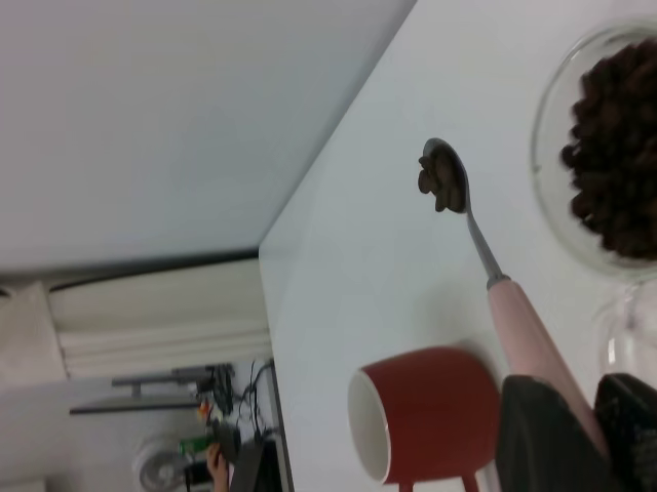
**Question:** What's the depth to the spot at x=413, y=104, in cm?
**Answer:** 50.4 centimeters

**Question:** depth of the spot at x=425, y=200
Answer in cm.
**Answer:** 50.0 centimeters

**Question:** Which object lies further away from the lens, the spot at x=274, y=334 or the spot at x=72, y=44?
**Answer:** The spot at x=274, y=334

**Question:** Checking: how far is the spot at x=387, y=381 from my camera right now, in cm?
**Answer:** 41.2 centimeters

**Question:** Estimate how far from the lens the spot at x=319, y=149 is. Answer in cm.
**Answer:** 73.8 centimeters

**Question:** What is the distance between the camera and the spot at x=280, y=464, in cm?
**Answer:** 141.3 centimeters

